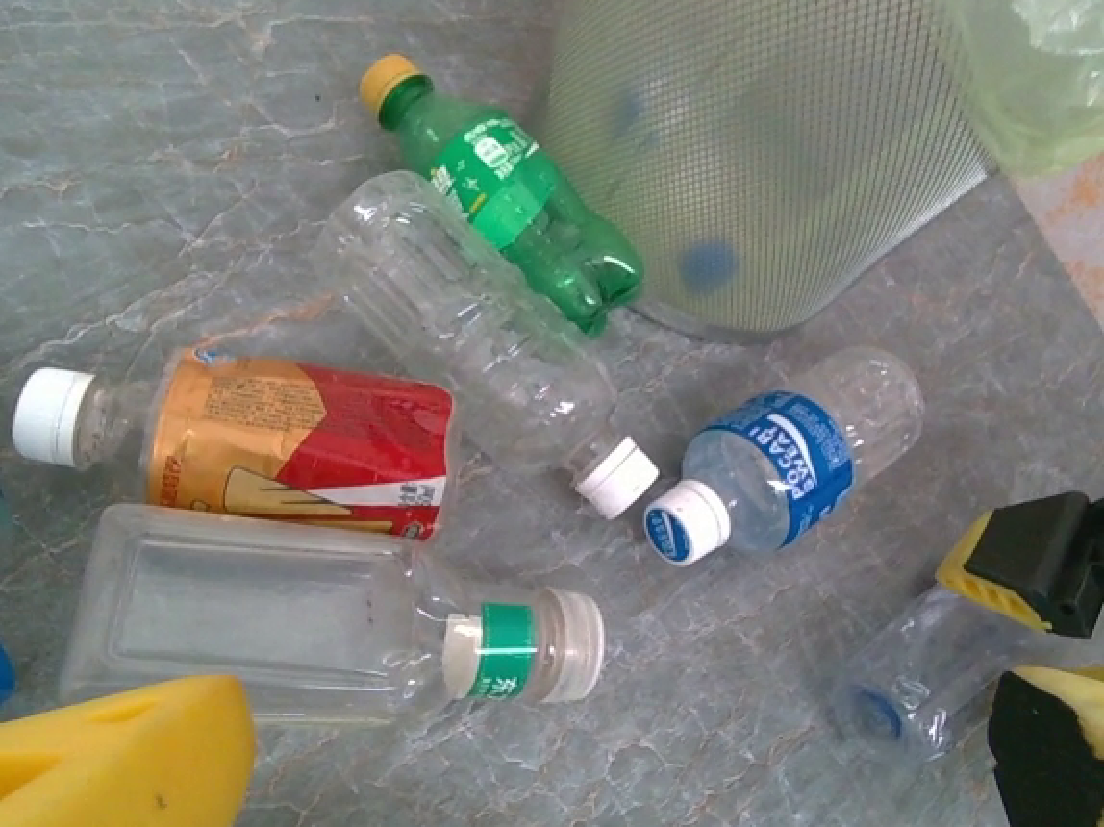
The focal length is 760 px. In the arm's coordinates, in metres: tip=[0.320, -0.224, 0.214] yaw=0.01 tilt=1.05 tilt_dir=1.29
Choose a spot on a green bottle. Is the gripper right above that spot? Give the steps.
Green bottle: at (468, 149)
Where the gripper would land: (359, 811)
Error right in the image ≈ -0.004 m
Error up in the image ≈ 0.254 m
Image right, in the arm's axes = (cos(yaw), sin(yaw)) = (cos(0.01), sin(0.01)) = (1.000, 0.010)
Image up, in the arm's axes = (-sin(yaw), cos(yaw)) = (-0.010, 1.000)
Move = error right · image right + error up · image up = -0.004 · (1.000, 0.010) + 0.254 · (-0.010, 1.000) = (-0.007, 0.254) m
Goal = tip + move = (0.320, -0.224) + (-0.007, 0.254) = (0.313, 0.030) m
Distance to move = √((-0.007)² + 0.254²) = 0.254 m
Lined up (within 0.02 m)? 0.254 ≥ 0.02, so no
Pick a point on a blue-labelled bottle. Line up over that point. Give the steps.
Blue-labelled bottle: at (772, 466)
Where the gripper would land: (359, 811)
Error right in the image ≈ 0.134 m
Error up in the image ≈ 0.127 m
Image right, in the arm's axes = (cos(yaw), sin(yaw)) = (cos(0.01), sin(0.01)) = (1.000, 0.010)
Image up, in the arm's axes = (-sin(yaw), cos(yaw)) = (-0.010, 1.000)
Move = error right · image right + error up · image up = 0.134 · (1.000, 0.010) + 0.127 · (-0.010, 1.000) = (0.133, 0.128) m
Goal = tip + move = (0.320, -0.224) + (0.133, 0.128) = (0.453, -0.096) m
Distance to move = √(0.133² + 0.128²) = 0.185 m
Lined up already (within 0.02 m)? 0.185 ≥ 0.02, so no
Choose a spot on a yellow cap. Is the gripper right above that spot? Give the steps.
Yellow cap: at (391, 68)
Where the gripper would land: (359, 811)
Error right in the image ≈ -0.042 m (measured parallel to the ground, though from here the point appears right of the landing spot)
Error up in the image ≈ 0.305 m
Image right, in the arm's axes = (cos(yaw), sin(yaw)) = (cos(0.01), sin(0.01)) = (1.000, 0.010)
Image up, in the arm's axes = (-sin(yaw), cos(yaw)) = (-0.010, 1.000)
Move = error right · image right + error up · image up = -0.042 · (1.000, 0.010) + 0.305 · (-0.010, 1.000) = (-0.045, 0.305) m
Goal = tip + move = (0.320, -0.224) + (-0.045, 0.305) = (0.275, 0.081) m
Distance to move = √((-0.045)² + 0.305²) = 0.308 m
Lined up (within 0.02 m)? 0.308 ≥ 0.02, so no
